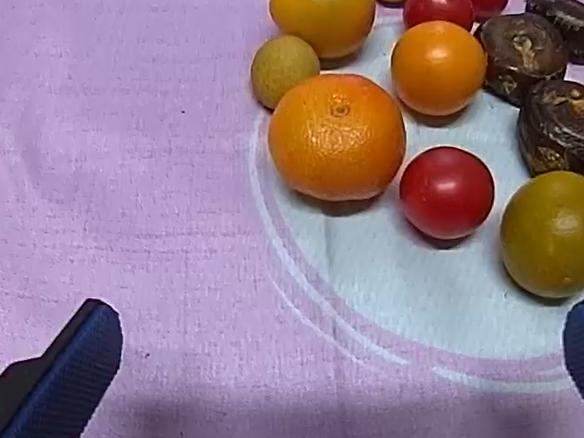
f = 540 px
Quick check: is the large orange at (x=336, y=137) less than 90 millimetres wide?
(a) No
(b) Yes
b
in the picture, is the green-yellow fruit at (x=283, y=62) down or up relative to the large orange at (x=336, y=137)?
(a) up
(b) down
a
